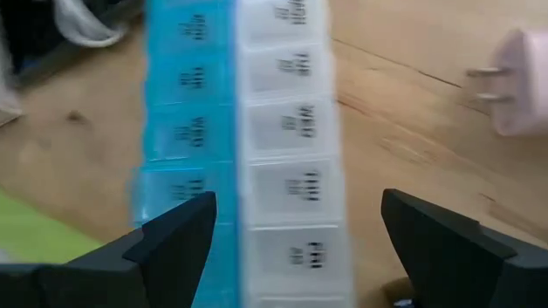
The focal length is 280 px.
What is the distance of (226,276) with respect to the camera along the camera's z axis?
110 mm

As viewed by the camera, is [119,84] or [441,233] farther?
[119,84]

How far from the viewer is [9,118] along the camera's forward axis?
0.192 meters

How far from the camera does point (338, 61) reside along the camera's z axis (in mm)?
148

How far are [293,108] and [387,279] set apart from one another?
87mm

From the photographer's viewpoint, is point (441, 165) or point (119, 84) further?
point (119, 84)

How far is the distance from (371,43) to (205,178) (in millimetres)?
108

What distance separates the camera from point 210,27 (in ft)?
0.427

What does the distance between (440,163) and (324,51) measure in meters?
0.074

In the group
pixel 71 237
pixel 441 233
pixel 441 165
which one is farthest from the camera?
pixel 71 237

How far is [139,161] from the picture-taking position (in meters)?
0.164

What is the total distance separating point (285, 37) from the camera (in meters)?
0.125

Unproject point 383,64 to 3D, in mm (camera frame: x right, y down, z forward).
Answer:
(56, -46, 143)

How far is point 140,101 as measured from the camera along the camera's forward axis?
170 millimetres

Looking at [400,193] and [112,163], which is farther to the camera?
[112,163]

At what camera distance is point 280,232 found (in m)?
0.111

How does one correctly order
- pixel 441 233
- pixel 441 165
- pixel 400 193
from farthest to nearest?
pixel 441 165 → pixel 400 193 → pixel 441 233

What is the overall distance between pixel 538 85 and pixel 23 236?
271 millimetres

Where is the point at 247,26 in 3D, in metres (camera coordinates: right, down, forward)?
(-0.012, -0.057, 0.127)

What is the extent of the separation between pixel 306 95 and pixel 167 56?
69 millimetres

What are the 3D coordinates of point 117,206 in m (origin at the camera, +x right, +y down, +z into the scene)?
(-0.090, 0.030, 0.162)

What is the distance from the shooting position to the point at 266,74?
12.2cm

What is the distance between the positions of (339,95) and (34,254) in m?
0.200
